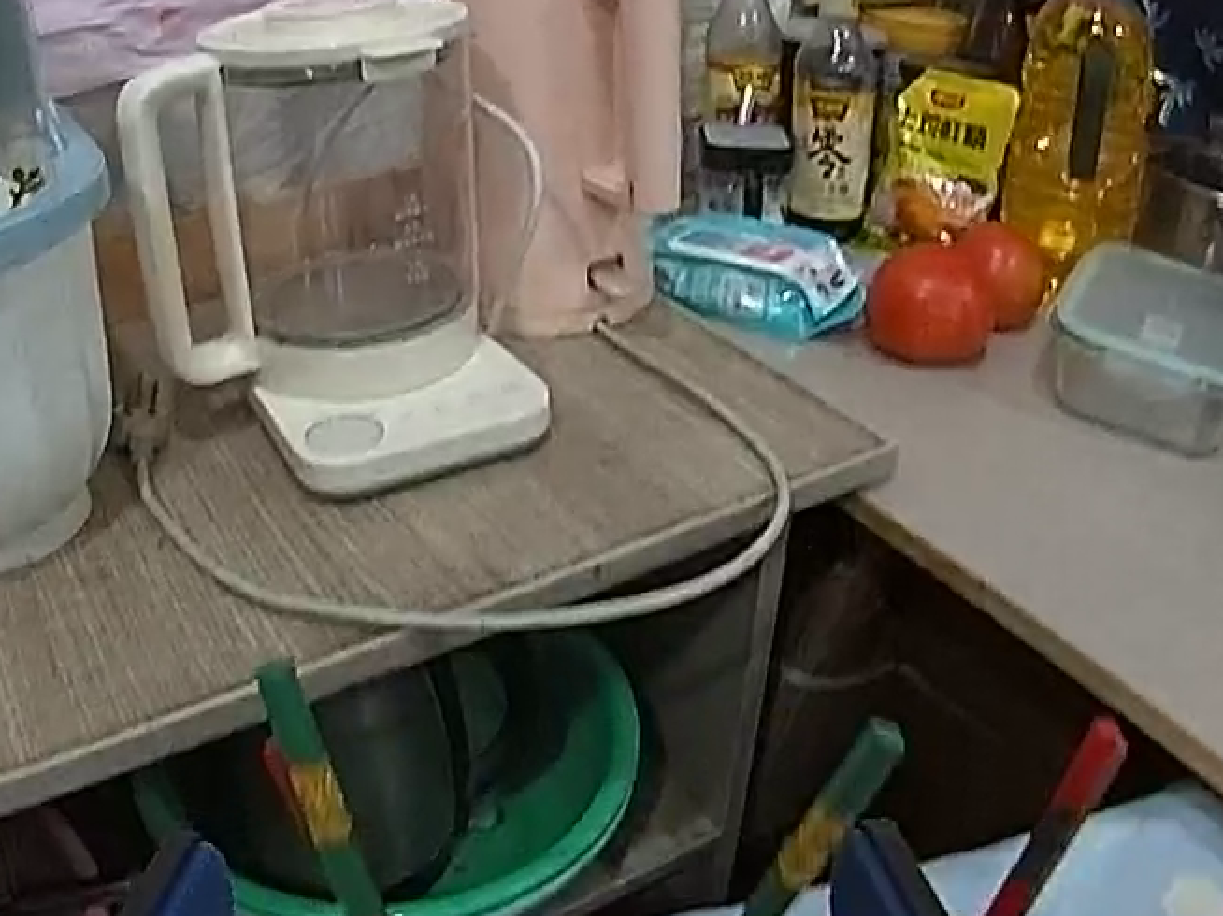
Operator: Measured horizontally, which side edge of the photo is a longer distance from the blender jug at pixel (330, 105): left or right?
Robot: Right.
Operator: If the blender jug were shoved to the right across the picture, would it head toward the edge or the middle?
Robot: The middle.
